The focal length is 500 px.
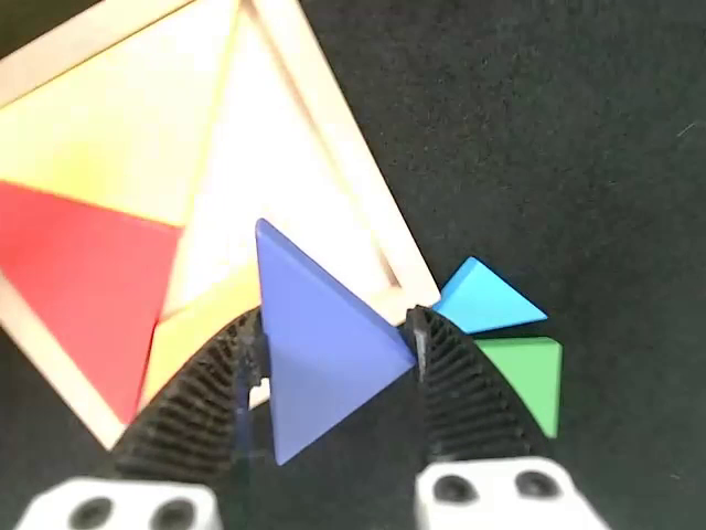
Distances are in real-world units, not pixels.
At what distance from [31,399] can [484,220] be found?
15.9cm

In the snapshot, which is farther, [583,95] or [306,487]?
[306,487]

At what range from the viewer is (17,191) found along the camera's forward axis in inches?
5.56

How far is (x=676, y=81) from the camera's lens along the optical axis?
0.161 metres

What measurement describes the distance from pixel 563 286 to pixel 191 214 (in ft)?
0.417

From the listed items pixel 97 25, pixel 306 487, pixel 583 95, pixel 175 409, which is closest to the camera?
pixel 175 409

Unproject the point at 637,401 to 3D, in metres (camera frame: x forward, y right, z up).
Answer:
(0.192, 0.111, -0.055)

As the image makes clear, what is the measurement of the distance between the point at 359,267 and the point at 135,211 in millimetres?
70

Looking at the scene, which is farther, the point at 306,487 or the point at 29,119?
the point at 306,487

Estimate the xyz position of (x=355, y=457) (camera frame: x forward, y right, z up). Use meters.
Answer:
(0.185, 0.003, -0.074)

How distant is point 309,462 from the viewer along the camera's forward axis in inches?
7.21

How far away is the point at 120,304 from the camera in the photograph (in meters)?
0.153

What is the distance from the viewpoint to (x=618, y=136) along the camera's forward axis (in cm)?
16.3

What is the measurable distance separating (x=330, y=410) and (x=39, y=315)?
96 mm

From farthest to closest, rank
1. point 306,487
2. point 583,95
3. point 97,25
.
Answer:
point 306,487
point 583,95
point 97,25

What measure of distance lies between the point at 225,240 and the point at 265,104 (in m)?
0.043

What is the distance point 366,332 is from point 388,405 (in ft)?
0.259

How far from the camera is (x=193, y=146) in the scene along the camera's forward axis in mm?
146

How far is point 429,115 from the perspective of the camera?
0.509 feet

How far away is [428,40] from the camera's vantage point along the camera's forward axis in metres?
0.149

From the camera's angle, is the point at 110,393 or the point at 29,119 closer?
the point at 29,119

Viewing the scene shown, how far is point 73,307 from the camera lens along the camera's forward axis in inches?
5.99

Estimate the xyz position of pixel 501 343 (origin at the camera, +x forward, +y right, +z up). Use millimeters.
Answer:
(176, 54, -30)
